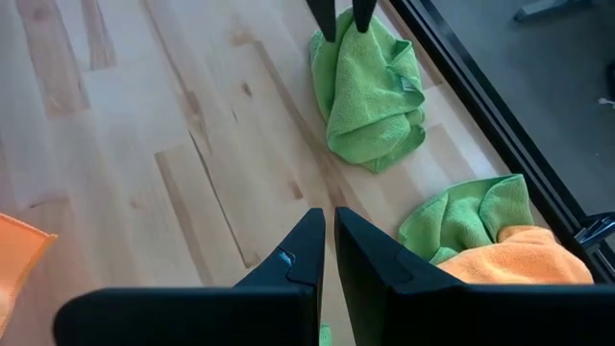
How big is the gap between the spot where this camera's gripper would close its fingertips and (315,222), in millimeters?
19

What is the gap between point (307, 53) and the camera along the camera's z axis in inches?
16.86

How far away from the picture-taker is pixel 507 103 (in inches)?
64.26

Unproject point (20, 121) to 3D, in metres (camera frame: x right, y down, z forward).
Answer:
(-0.304, -0.053, 0.330)

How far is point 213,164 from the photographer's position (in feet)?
1.14

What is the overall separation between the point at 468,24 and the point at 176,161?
2026mm

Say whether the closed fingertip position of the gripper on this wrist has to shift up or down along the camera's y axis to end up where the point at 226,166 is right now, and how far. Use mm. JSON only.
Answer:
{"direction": "up", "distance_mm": 24}

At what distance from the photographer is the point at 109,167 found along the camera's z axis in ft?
1.07

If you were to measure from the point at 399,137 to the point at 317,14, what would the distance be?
0.16m

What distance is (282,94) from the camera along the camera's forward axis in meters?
0.40

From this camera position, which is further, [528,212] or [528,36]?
[528,36]

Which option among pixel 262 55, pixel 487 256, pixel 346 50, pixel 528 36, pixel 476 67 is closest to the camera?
pixel 487 256

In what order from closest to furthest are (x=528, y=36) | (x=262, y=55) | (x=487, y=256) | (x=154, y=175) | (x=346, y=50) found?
(x=487, y=256) → (x=154, y=175) → (x=346, y=50) → (x=262, y=55) → (x=528, y=36)

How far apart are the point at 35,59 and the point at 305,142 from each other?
0.33 meters

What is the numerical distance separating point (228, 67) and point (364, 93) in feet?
0.58

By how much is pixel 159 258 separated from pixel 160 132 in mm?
139

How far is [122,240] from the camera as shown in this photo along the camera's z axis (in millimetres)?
303

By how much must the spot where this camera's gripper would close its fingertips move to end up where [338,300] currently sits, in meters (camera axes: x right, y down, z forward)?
(0.023, 0.113, 0.207)

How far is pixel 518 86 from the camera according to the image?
1690 mm

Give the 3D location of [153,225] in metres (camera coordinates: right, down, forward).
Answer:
(-0.154, 0.054, 0.313)

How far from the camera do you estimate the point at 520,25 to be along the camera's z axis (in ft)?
6.20

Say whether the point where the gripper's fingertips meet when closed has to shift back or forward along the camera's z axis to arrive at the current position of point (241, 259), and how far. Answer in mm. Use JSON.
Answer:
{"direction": "forward", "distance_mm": 206}

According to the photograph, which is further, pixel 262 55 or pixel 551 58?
pixel 551 58

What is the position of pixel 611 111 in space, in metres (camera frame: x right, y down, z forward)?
(1.723, -0.340, 1.739)

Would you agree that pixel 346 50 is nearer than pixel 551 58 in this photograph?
Yes

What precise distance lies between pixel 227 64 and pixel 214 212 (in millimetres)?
194

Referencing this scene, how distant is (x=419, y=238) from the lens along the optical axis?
1.114ft
